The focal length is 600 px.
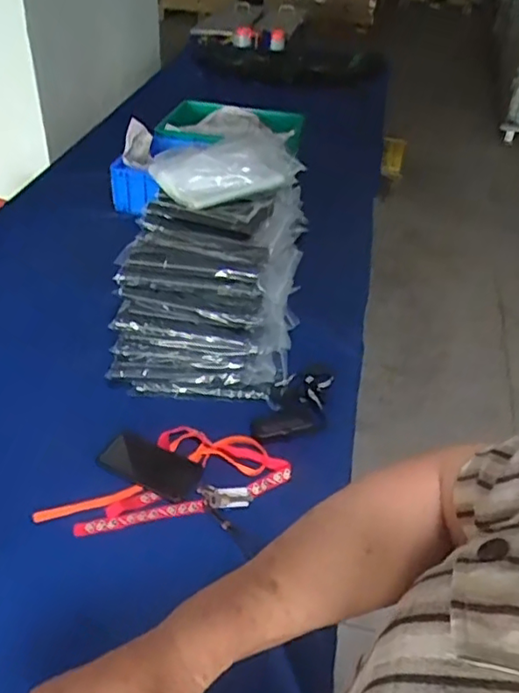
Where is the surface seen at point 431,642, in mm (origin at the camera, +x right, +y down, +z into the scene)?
(66, 114, 230)

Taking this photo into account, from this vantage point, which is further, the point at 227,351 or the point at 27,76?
the point at 27,76

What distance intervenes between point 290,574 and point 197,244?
0.87m

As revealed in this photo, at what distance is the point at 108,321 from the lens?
1095mm

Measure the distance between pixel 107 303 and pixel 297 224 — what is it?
0.60m

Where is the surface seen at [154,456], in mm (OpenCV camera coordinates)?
(-172, 180, 971)

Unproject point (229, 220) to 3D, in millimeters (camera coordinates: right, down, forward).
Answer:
(-64, -270, 1284)

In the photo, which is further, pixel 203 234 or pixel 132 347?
pixel 203 234

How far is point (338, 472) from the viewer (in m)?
1.05

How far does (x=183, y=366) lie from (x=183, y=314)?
0.328ft

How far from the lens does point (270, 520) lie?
0.93 m

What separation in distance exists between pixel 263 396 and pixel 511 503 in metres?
0.80

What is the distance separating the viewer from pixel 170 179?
1.40 metres

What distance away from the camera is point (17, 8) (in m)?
2.07

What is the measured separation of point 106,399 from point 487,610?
102.5 centimetres

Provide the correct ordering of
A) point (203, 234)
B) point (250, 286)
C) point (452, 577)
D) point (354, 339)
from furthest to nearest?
point (354, 339) → point (203, 234) → point (250, 286) → point (452, 577)

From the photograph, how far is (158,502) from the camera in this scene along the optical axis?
3.093 ft

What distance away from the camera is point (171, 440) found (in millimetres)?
1033

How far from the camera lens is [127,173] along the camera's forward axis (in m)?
1.68

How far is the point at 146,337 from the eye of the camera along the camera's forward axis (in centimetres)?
109.8

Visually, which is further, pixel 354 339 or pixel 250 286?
pixel 354 339

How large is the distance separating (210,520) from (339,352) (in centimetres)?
54.6

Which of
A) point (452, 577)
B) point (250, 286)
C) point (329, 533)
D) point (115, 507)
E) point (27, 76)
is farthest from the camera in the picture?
point (27, 76)
